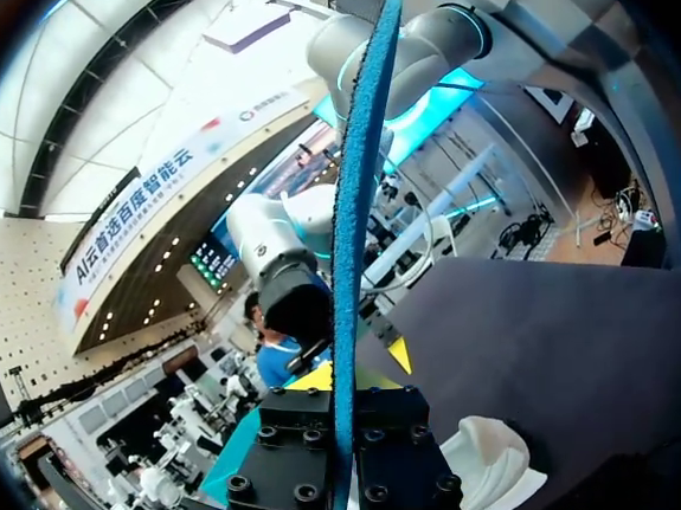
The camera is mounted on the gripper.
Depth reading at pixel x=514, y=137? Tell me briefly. Roughly 1.24 meters.
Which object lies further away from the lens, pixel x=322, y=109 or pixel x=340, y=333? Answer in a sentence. It's pixel x=322, y=109.
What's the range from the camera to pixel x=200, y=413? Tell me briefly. 4.07 meters from the camera.
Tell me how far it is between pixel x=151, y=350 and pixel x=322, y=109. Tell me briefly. Around 7.94 meters.
